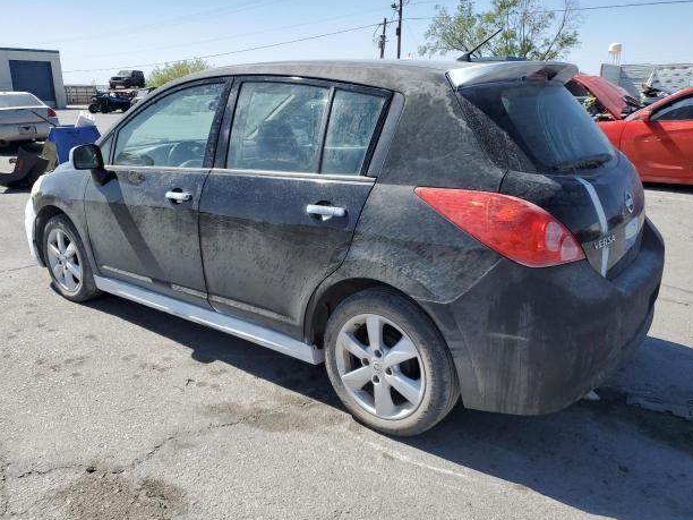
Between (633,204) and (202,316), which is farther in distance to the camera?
(202,316)

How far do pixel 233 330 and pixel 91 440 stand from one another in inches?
35.7

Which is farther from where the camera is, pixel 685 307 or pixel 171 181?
pixel 685 307

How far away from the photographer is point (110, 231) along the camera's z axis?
3.94m

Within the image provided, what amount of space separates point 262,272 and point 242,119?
0.86m

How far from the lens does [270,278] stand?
3.07m

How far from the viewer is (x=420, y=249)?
2.49 m

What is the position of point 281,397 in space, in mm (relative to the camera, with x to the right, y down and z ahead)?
(-360, 758, 3268)

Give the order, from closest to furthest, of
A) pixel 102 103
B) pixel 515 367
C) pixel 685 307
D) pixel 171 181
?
1. pixel 515 367
2. pixel 171 181
3. pixel 685 307
4. pixel 102 103

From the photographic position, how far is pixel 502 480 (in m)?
2.59

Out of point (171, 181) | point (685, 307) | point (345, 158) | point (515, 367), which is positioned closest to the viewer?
point (515, 367)

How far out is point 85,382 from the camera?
3414 mm

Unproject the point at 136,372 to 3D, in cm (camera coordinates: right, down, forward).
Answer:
(-126, 67, 354)

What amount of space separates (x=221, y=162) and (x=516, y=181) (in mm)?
1670

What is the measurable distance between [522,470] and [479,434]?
320 mm

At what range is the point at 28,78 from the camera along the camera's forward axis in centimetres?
4485

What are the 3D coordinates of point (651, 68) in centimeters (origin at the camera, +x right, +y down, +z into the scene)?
(1656, -1039, 3208)

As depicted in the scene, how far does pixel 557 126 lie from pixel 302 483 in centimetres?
199

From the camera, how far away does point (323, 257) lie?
2806 millimetres

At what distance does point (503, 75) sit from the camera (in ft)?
8.67

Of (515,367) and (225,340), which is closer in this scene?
(515,367)

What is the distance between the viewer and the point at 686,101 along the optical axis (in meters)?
8.74

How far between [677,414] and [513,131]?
5.89 feet
